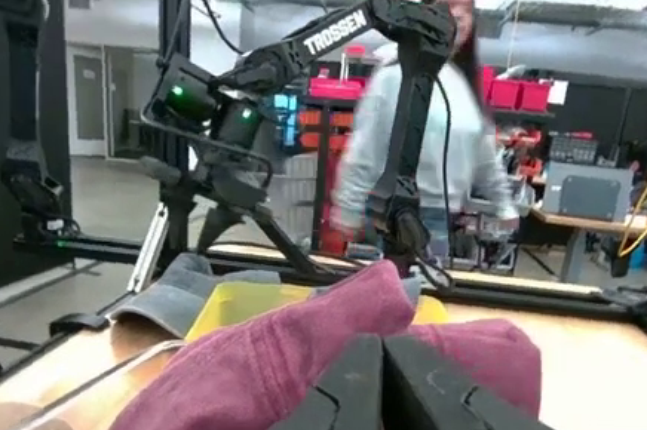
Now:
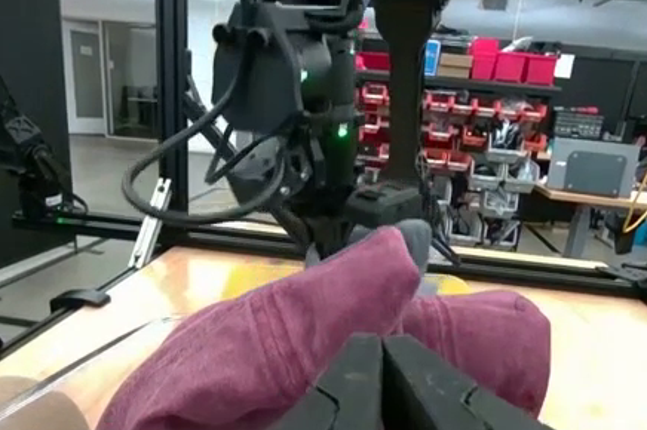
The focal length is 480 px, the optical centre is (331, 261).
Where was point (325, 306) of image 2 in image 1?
[323, 336]
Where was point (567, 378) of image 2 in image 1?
[563, 404]
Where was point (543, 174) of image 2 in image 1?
[539, 198]
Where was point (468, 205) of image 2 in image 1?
[464, 228]
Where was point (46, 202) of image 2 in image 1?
[48, 226]
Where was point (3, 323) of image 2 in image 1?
[0, 345]
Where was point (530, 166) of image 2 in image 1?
[526, 190]
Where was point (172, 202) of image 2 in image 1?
[172, 226]
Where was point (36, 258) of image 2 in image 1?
[33, 279]
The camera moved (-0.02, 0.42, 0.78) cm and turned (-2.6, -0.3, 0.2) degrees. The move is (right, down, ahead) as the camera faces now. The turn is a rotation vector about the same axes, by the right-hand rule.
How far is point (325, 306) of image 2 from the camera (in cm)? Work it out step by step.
Match in image 1: (323, 336)
Lens distortion: small
Corrected for the turn = (323, 336) rotated by (2.6, 0.3, -0.2) degrees = (326, 314)
Shift in y = 314 - 306 = 8 px, too small to triangulate
Depth by eye ≈ 17.4 cm
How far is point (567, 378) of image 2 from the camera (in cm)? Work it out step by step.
Match in image 1: (563, 404)
Lens distortion: small
Corrected for the turn = (563, 404) rotated by (2.6, 0.3, -0.2) degrees = (564, 380)
Shift in x = 564 - 567 = -3 px, too small to triangulate
Depth by eye ≈ 47.2 cm
